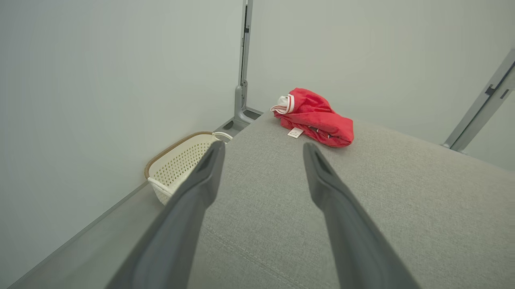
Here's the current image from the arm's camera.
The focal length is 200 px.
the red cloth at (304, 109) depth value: 44.2 centimetres
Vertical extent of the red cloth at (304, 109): 7.2 centimetres
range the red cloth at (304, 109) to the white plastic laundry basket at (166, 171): 51.5 centimetres
